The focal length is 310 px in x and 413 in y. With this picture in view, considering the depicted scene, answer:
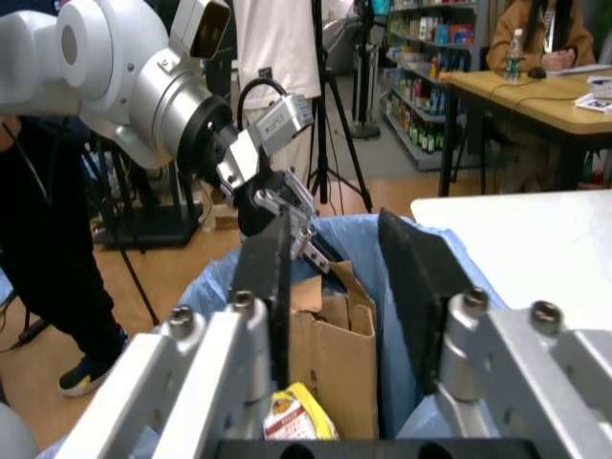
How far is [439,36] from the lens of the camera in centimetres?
262.2

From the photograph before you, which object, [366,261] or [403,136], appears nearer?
[366,261]

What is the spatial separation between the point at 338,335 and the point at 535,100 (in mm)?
1398

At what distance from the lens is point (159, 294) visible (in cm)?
177.6

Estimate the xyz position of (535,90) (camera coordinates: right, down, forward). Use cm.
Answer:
(103.0, -45.5, 134.7)

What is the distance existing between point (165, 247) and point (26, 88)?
6.385 ft

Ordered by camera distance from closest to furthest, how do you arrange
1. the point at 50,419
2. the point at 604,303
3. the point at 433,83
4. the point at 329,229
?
1. the point at 329,229
2. the point at 604,303
3. the point at 50,419
4. the point at 433,83

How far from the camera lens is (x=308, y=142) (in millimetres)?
1136

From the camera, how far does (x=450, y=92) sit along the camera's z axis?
5.896ft

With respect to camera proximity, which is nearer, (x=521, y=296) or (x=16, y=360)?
(x=521, y=296)

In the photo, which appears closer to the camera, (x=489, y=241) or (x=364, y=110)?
(x=489, y=241)

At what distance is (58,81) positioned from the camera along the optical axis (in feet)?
1.039

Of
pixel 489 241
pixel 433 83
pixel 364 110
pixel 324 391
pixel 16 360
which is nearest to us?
pixel 324 391

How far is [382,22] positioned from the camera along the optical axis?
4.381 m

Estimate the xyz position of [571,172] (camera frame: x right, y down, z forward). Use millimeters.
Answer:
(887, -137, 1001)

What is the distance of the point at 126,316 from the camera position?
164.9 cm

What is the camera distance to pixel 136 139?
311 millimetres

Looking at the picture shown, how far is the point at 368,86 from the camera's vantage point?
12.850 ft

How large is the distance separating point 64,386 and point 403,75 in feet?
11.981

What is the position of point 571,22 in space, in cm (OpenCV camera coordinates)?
(156.6, -89.1, 177.4)

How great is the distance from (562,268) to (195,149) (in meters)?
0.489

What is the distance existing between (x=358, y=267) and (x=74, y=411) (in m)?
1.472

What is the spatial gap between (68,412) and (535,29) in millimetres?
2738
